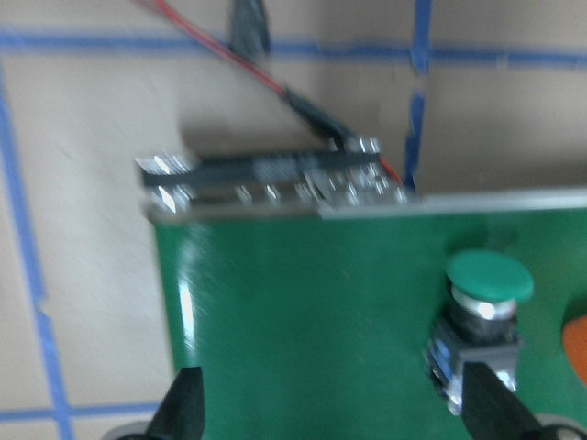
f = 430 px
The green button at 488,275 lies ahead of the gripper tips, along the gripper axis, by 2 in.
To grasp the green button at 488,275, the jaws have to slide right.
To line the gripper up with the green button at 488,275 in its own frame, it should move 3 in right and 1 in up.
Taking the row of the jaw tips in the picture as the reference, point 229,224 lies above it.
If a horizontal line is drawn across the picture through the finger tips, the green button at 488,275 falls above it.
